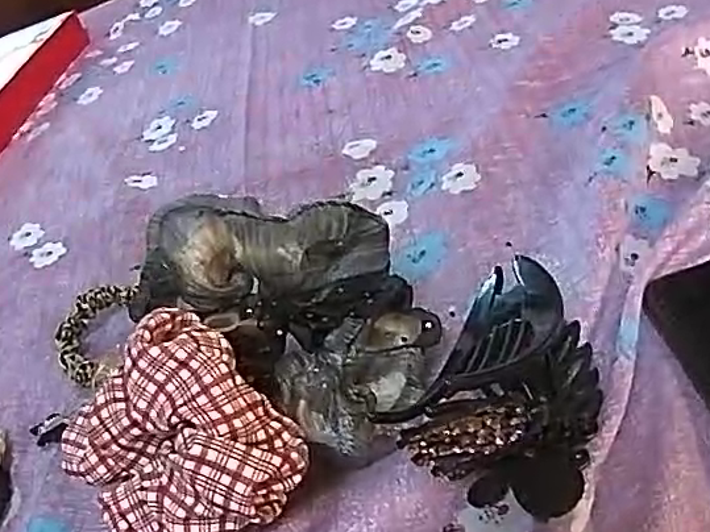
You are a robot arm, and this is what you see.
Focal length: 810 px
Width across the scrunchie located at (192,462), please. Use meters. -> 0.065 m
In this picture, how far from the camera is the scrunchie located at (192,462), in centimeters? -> 24.3 cm
